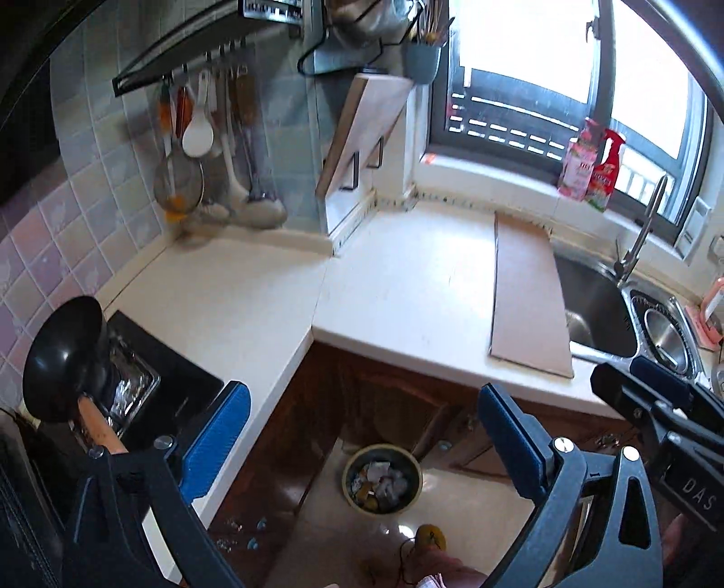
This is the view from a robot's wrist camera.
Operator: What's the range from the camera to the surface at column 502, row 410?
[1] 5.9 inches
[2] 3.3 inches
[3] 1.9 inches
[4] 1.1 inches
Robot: 2
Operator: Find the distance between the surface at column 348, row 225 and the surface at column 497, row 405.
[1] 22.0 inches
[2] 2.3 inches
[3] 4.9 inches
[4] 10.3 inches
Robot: 1
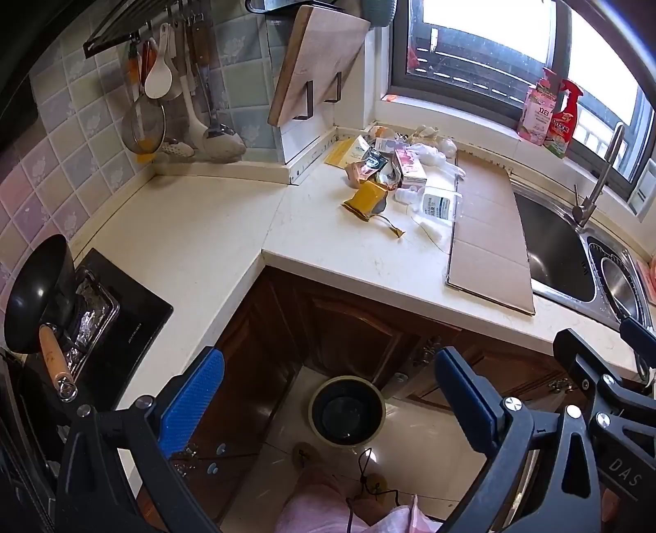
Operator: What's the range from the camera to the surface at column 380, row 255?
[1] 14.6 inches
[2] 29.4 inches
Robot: 1
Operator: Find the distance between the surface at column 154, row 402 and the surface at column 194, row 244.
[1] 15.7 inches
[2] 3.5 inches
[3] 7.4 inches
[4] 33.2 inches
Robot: 1
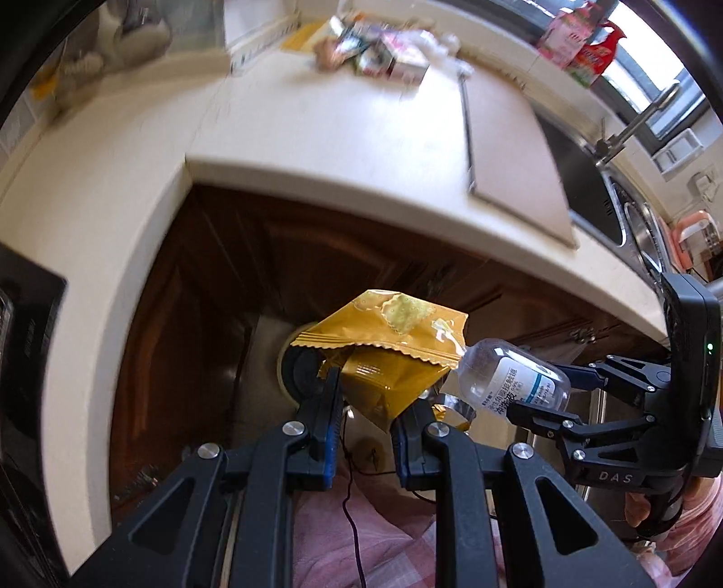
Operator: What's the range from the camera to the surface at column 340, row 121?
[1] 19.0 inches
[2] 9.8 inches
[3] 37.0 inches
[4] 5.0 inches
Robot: 2
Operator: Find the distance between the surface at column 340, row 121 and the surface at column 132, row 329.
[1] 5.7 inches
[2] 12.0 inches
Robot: 2
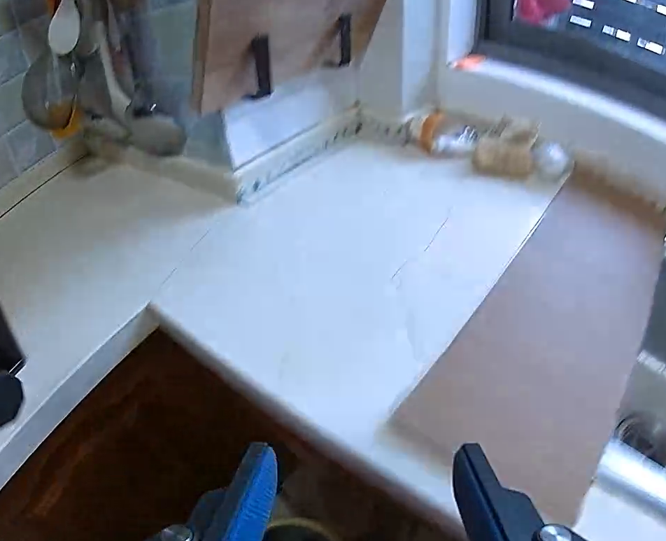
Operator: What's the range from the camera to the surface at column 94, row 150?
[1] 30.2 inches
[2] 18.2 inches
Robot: 1
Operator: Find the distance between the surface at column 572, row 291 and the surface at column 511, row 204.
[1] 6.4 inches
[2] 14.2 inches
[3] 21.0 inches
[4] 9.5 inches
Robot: 1
